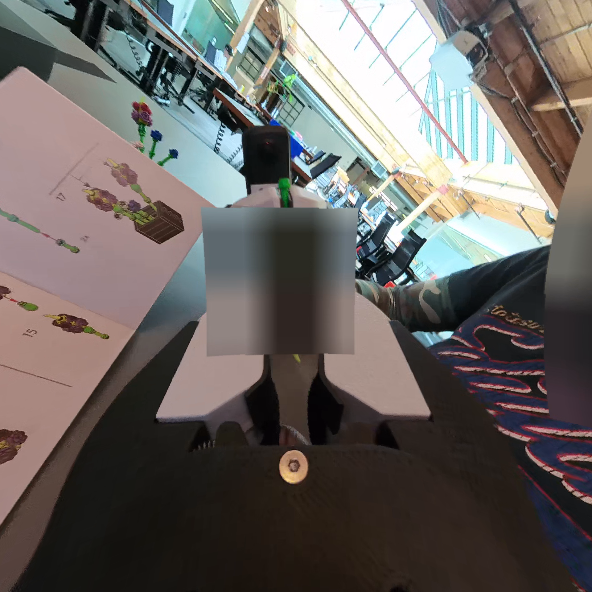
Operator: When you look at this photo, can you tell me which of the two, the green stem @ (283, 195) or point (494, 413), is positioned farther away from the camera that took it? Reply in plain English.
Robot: Depth comparison of the green stem @ (283, 195) and point (494, 413): the farther is point (494, 413).
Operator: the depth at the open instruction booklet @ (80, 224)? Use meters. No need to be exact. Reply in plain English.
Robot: From the lens, the open instruction booklet @ (80, 224) is about 0.15 m away.
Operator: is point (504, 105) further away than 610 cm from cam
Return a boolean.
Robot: false
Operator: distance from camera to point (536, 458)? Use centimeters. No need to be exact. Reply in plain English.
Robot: Point (536, 458) appears at a camera distance of 18 cm.
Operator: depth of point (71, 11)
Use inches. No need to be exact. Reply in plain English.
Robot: Seen from the camera, point (71, 11) lies at a depth of 124 in.
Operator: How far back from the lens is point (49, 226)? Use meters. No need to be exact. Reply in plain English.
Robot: Point (49, 226) appears at a camera distance of 0.14 m.
